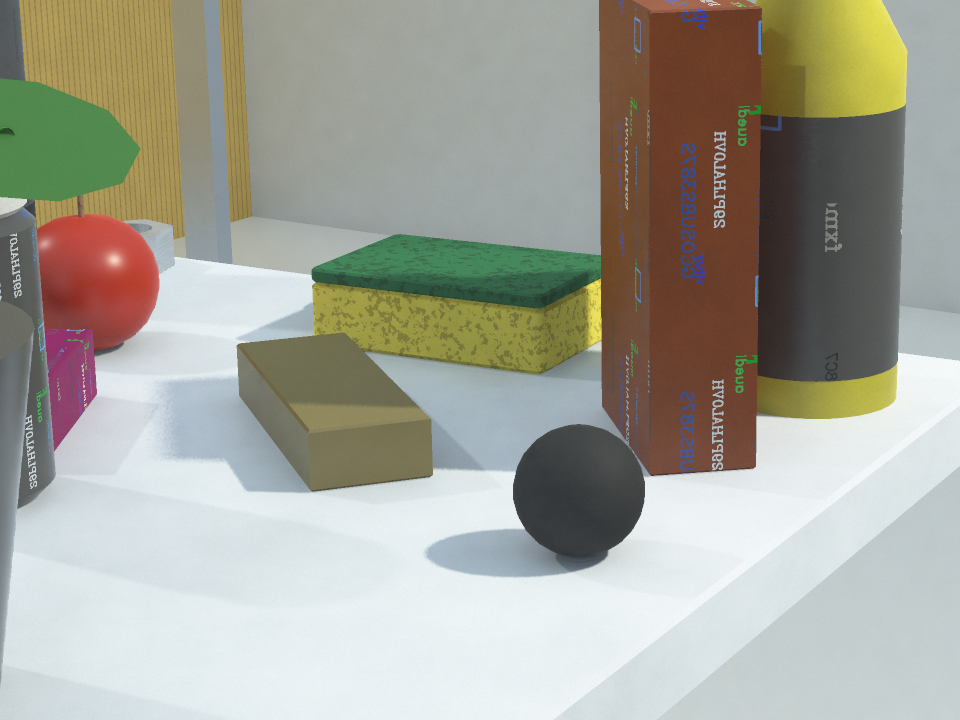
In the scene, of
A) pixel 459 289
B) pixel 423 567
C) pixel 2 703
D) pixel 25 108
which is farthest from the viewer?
pixel 459 289

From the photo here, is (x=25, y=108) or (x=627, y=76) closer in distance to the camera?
(x=25, y=108)

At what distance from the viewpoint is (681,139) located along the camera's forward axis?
2.531 ft

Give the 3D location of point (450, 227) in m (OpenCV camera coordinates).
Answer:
(-0.066, -0.297, 5.034)

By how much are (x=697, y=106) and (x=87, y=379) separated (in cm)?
28.1

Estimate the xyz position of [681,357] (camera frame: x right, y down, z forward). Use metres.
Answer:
(0.071, -0.001, 0.793)

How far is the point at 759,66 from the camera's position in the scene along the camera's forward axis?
76.8 cm

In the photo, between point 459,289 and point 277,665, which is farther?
point 459,289

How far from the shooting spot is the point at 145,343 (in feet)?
3.243

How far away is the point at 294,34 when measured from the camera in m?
5.154

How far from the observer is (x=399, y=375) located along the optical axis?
933 millimetres

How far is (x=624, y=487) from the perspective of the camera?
0.711 meters

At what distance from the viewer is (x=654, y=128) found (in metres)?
0.769

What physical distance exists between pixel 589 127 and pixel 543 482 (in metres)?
4.091

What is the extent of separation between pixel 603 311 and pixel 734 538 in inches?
5.96

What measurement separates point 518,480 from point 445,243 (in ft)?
0.998

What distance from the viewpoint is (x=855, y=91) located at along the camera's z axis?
83.0cm
